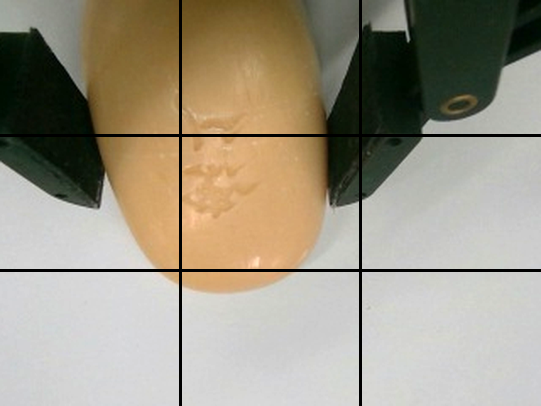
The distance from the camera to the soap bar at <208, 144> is seventy-five millimetres.
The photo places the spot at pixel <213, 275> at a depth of ninety-one millimetres.
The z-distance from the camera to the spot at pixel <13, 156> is sixty-eight millimetres.
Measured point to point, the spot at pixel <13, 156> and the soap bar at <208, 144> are thirty-seven millimetres apart.
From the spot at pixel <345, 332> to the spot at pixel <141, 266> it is seventy-nine millimetres.
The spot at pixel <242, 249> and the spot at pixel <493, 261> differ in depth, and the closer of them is the spot at pixel <242, 249>.
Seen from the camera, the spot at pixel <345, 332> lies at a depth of one hundred forty millimetres.
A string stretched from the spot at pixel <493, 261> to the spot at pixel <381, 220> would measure forty-five millimetres.
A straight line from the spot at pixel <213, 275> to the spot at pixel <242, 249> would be eleven millimetres long.
